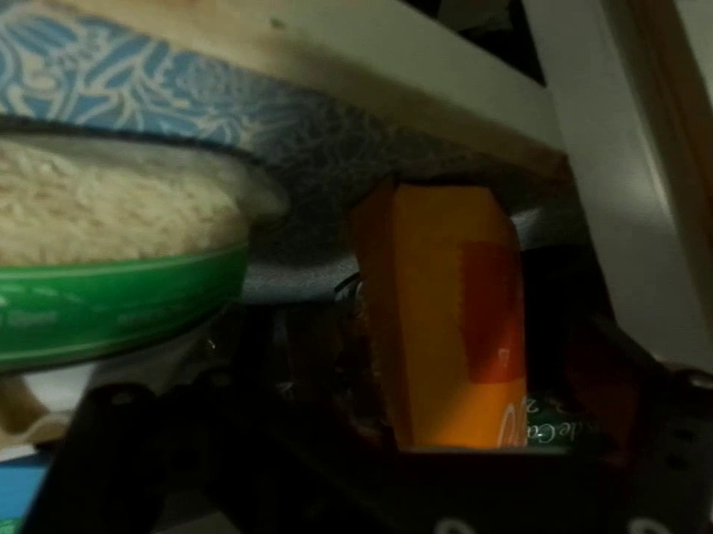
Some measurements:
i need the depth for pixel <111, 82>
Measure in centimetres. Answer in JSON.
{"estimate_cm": 8.9}

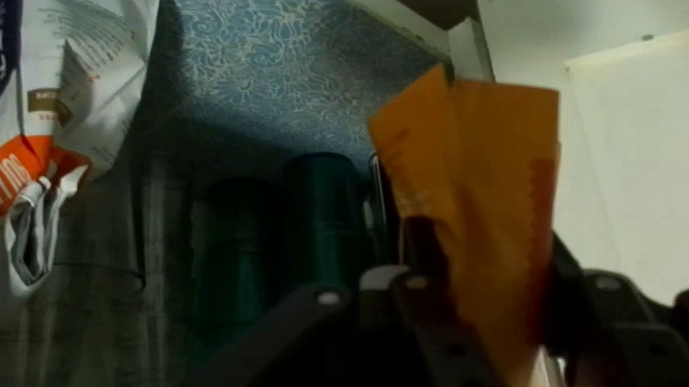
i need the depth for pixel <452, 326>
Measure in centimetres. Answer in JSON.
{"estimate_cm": 10.4}

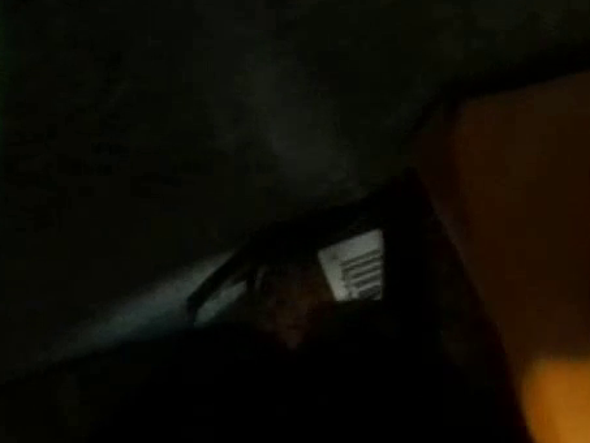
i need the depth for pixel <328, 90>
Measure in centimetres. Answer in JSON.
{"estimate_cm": 13.3}

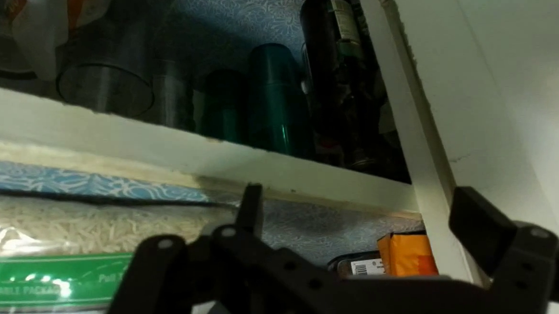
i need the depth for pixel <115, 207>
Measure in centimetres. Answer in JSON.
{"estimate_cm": 15.5}

